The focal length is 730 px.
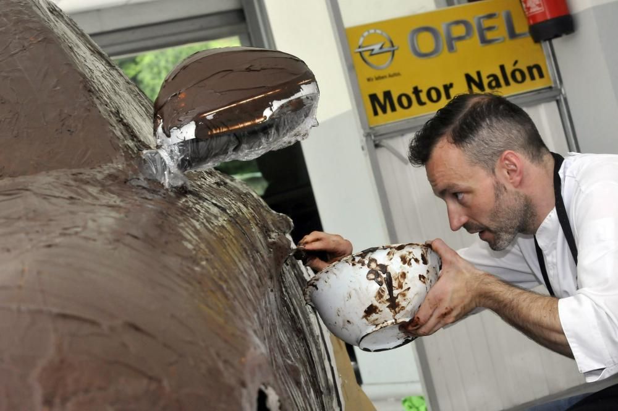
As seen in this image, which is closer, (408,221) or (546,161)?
(546,161)

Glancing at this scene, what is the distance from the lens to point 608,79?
15.5 feet

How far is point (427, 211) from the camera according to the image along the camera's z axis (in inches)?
183

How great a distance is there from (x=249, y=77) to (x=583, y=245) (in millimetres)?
1434

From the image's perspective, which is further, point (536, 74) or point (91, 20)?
point (91, 20)

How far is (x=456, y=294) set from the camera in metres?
2.05

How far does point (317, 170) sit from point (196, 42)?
1.69 metres

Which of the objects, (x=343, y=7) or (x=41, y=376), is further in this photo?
(x=343, y=7)

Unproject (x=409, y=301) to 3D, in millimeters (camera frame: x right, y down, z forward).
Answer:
(243, 231, 1764)

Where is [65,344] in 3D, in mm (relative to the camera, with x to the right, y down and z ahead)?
(-194, 111, 581)

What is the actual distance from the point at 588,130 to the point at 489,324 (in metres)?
1.50

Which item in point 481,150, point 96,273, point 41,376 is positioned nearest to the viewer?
point 41,376

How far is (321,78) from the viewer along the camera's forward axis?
5719 mm

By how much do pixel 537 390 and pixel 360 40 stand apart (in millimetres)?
2558

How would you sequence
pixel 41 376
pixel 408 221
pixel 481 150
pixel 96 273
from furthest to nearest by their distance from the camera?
pixel 408 221 > pixel 481 150 > pixel 96 273 > pixel 41 376

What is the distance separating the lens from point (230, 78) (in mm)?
1079

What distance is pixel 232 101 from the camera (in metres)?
1.06

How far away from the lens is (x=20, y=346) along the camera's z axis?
0.58 metres

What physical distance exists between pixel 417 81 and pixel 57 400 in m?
4.31

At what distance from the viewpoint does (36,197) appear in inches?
32.2

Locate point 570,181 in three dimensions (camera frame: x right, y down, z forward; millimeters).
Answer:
(884, -80, 2461)

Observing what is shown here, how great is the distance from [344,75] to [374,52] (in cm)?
28

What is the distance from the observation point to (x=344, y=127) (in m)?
5.84
